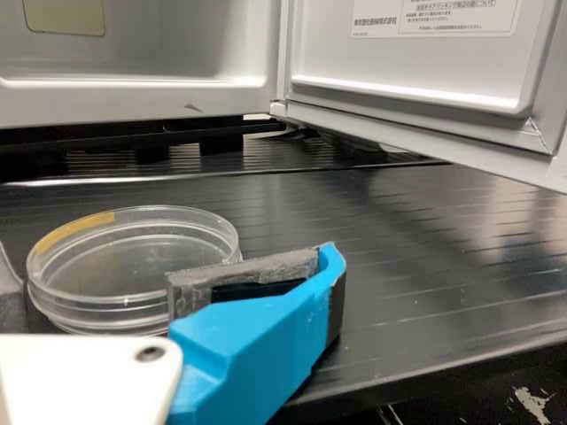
[request] For my depth test, please say which of the point at (112, 152) and the dish at (134, 265) is the farther object. Answer in a sentence.
[reply] My answer is the point at (112, 152).
[request] 450 millimetres: is the point at (50, 261) farther than that from the camera? Yes or no?
[reply] no
[request] Say the depth of the point at (368, 308). Tell me briefly.
[reply] Estimated at 186 millimetres.
[request] Who's farther from the camera here, the point at (253, 112) or the point at (226, 231)? Tell me briefly.
[reply] The point at (253, 112), by depth.
[request] Now determine: the point at (25, 46) or the point at (186, 120), which is farther from the camera? Answer in a sentence.
[reply] The point at (25, 46) is the more distant one.
[request] Not the pixel distance, the real one: how far is the dish at (134, 265) from the point at (112, 152)? Tell me briefly.
[reply] Approximately 279 millimetres.
[request] Estimate the distance that separates the point at (253, 112) and the point at (368, 308). Answer in a sentence.
[reply] My estimate is 375 millimetres.
